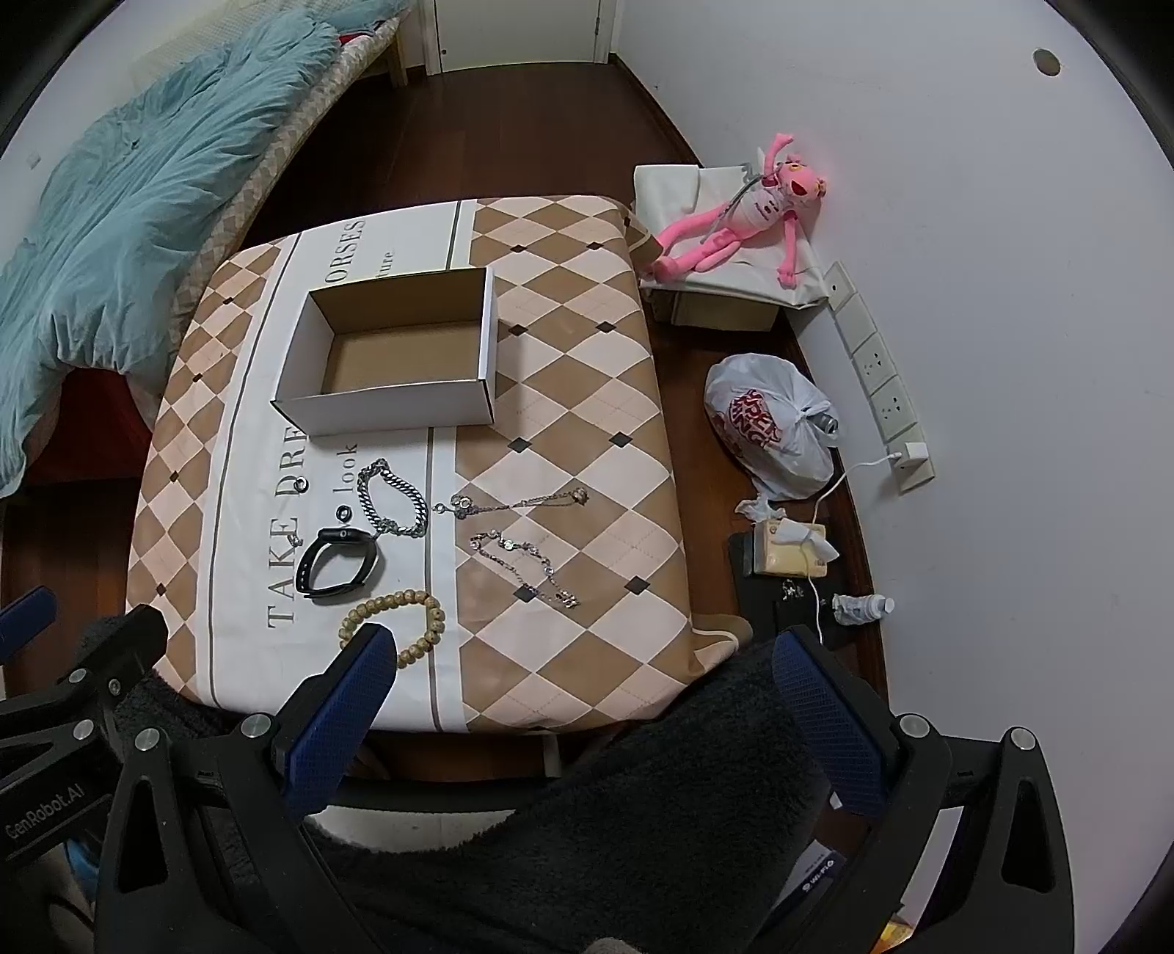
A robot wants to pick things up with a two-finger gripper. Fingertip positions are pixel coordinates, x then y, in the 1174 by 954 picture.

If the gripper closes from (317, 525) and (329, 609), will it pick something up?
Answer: Yes

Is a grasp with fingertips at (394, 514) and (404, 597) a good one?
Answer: No

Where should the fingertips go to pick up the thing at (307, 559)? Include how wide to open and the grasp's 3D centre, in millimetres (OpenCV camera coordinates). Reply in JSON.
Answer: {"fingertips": [[331, 519], [339, 610]], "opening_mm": 76, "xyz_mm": [-202, 53, 324]}

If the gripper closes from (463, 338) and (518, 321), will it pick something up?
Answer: Yes

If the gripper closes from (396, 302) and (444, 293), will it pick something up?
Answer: No

